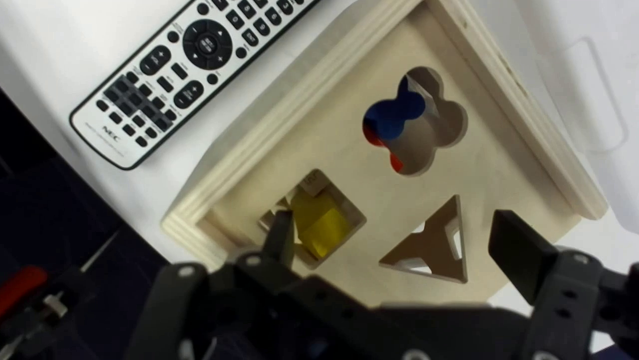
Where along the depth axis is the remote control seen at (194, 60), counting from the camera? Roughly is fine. Measured from the camera, the remote control seen at (194, 60) is 22 cm away.
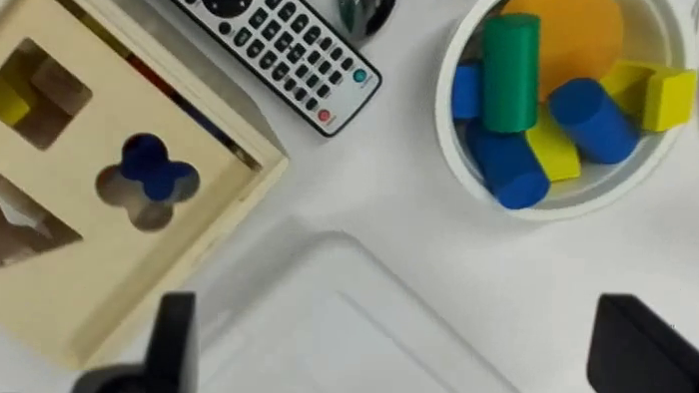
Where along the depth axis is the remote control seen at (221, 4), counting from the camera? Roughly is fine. Measured from the camera, the remote control seen at (221, 4) is 40 cm away.
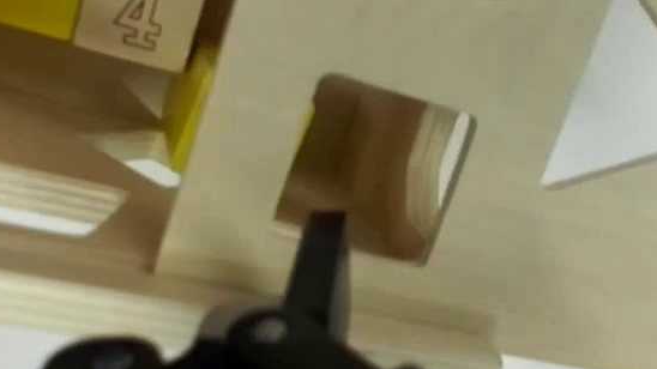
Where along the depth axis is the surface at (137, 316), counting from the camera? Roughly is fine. Measured from the camera, the surface at (137, 316) is 16 cm away.
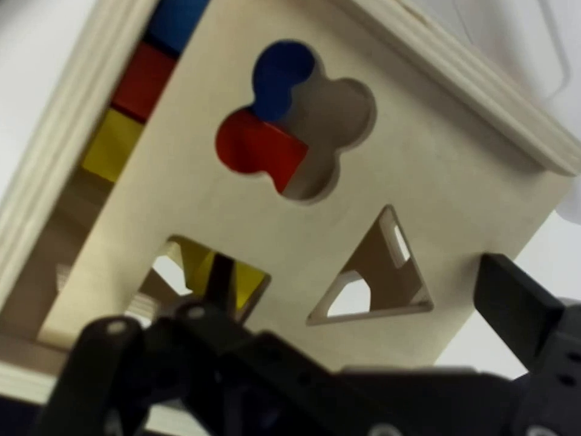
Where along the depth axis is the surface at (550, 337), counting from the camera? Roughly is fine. Measured from the camera, the surface at (550, 337) is 10 cm away.
